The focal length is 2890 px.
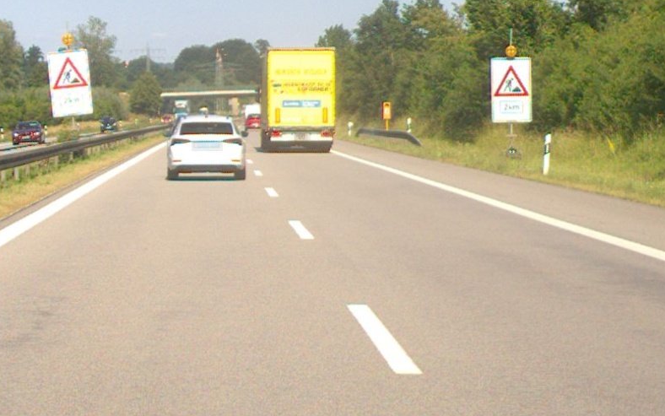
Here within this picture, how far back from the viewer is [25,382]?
15.9 meters

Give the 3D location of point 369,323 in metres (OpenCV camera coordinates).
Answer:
(0.25, 0.80, 20.10)

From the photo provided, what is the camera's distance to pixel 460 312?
21.4m

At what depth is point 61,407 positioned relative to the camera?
576 inches

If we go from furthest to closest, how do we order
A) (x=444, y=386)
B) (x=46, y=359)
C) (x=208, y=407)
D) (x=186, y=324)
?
(x=186, y=324) → (x=46, y=359) → (x=444, y=386) → (x=208, y=407)

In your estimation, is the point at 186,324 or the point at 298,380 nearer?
the point at 298,380

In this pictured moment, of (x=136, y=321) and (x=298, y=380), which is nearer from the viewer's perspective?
(x=298, y=380)

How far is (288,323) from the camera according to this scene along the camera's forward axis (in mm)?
20097

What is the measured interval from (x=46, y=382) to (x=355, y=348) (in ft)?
9.68

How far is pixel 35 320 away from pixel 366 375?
4668 mm

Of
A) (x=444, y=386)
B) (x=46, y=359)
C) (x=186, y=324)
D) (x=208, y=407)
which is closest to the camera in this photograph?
(x=208, y=407)

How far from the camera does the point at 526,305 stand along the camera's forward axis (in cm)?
2228

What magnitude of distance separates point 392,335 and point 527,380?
301 centimetres

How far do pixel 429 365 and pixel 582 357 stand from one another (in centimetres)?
114

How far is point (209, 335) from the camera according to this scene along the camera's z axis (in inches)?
751

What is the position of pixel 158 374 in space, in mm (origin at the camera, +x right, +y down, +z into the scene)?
(-989, 938, 16444)

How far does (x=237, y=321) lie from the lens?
20535 millimetres

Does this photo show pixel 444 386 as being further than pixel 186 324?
No

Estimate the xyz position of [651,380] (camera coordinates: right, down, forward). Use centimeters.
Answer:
(180, 97, 1639)

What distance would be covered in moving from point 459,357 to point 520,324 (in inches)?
116

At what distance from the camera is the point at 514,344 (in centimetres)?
1863

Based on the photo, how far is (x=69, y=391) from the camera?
1536 centimetres

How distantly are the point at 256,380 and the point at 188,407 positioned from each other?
1520 mm
